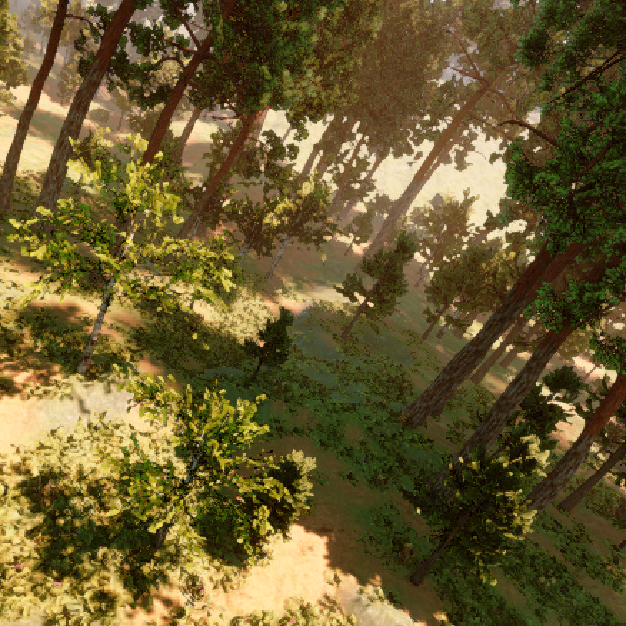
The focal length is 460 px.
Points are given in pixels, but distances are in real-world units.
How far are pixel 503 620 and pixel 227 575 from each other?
926 centimetres

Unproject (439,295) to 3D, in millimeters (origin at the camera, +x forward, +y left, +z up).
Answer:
(36129, -9534, 1315)

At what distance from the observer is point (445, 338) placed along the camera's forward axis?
45611 mm

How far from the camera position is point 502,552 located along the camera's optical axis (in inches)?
494

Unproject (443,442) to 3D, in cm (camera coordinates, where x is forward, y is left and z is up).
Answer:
(2243, -615, -624)

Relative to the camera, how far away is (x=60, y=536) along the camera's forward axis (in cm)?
1079

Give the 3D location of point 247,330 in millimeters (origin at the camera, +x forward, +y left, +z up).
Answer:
(32690, 4818, -1333)

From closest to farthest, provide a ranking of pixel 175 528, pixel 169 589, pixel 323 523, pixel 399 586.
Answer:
pixel 169 589
pixel 175 528
pixel 399 586
pixel 323 523

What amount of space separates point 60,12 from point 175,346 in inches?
661

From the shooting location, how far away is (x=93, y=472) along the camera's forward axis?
12779mm

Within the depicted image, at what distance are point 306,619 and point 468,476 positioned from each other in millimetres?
5796

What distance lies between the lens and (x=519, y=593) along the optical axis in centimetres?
1650

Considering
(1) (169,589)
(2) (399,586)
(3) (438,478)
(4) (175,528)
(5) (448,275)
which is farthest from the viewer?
(5) (448,275)

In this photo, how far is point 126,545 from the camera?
1145cm

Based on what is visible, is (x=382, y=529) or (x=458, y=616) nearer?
(x=458, y=616)

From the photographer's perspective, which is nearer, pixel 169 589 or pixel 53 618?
pixel 53 618

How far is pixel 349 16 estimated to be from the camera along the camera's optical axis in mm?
32137

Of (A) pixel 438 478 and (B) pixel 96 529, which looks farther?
(A) pixel 438 478

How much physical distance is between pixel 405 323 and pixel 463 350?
20.9 m

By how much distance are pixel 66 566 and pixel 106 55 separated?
21611 millimetres

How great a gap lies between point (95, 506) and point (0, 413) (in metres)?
3.89

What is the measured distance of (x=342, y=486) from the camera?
17.2 metres

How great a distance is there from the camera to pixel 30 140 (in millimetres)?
37150
